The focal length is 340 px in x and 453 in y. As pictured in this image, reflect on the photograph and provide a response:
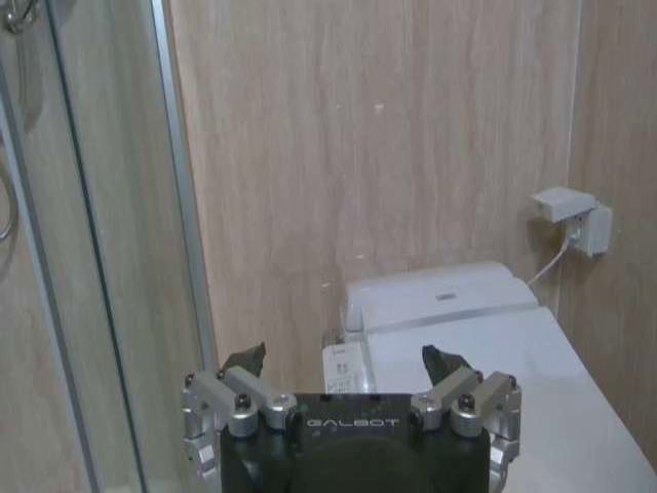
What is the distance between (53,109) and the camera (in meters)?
0.78

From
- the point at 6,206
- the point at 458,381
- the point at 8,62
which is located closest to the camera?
the point at 458,381

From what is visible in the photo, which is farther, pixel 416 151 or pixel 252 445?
pixel 416 151

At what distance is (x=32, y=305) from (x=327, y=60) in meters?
0.90

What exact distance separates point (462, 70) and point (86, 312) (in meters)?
1.10

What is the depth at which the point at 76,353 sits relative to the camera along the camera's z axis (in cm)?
88.5

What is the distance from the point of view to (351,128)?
868 millimetres

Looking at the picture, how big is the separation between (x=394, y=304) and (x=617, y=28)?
28.91 inches

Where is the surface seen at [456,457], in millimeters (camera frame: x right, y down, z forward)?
(45, 56, 122)

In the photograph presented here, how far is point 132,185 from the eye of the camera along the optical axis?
82.2cm

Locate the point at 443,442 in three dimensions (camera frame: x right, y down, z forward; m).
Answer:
(0.042, 0.055, 0.128)

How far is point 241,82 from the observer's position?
822 mm

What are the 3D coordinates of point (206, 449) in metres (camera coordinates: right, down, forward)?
(-0.058, 0.067, 0.152)

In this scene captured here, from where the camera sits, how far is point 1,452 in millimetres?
906

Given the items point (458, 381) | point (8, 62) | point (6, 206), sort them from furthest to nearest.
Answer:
point (6, 206), point (8, 62), point (458, 381)

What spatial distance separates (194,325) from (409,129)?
69.2 centimetres

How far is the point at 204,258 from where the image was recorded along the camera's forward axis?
907mm

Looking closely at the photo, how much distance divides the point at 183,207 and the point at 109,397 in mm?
459

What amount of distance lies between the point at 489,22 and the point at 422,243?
1.516 ft

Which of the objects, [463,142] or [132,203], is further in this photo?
[463,142]

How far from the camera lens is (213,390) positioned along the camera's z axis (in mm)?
148

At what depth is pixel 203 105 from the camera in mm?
825
